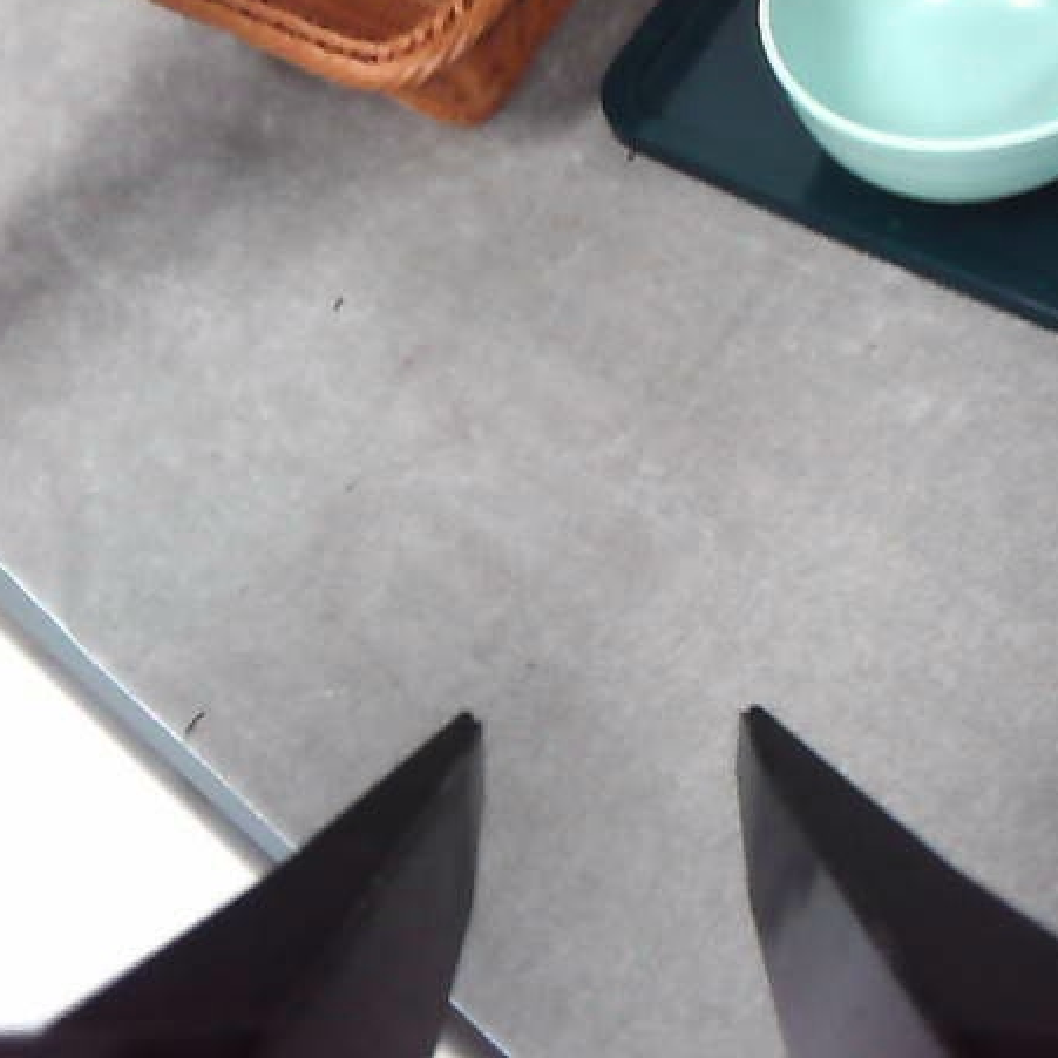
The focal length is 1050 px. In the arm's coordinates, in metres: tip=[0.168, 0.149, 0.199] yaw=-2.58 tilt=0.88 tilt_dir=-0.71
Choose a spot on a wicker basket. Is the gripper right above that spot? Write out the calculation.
Wicker basket: at (432, 19)
Spot straight below the gripper: (833, 897)
Error right in the picture ~ -0.094 m
Error up in the picture ~ 0.262 m
Picture right, in the arm's axes = (cos(yaw), sin(yaw)) = (cos(-2.58), sin(-2.58)) = (-0.846, -0.533)
Picture up, in the arm's axes = (-sin(yaw), cos(yaw)) = (0.533, -0.846)
Move = error right * picture right + error up * picture up = -0.094 * (-0.846, -0.533) + 0.262 * (0.533, -0.846) = (0.219, -0.172) m
Goal = tip + move = (0.168, 0.149) + (0.219, -0.172) = (0.387, -0.023) m
Distance to move = sqrt(0.219**2 + (-0.172)**2) = 0.278 m
Lined up (within 0.02 m)? 0.278 >= 0.02, so no
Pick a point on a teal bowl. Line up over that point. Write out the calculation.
Teal bowl: at (958, 66)
Spot straight below the gripper: (833, 897)
Error right in the picture ~ 0.065 m
Error up in the picture ~ 0.254 m
Picture right, in the arm's axes = (cos(yaw), sin(yaw)) = (cos(-2.58), sin(-2.58)) = (-0.846, -0.533)
Picture up, in the arm's axes = (-sin(yaw), cos(yaw)) = (0.533, -0.846)
Move = error right * picture right + error up * picture up = 0.065 * (-0.846, -0.533) + 0.254 * (0.533, -0.846) = (0.080, -0.250) m
Goal = tip + move = (0.168, 0.149) + (0.080, -0.250) = (0.248, -0.101) m
Distance to move = sqrt(0.080**2 + (-0.250)**2) = 0.262 m
Lined up before moving (within 0.02 m)? 0.262 >= 0.02, so no
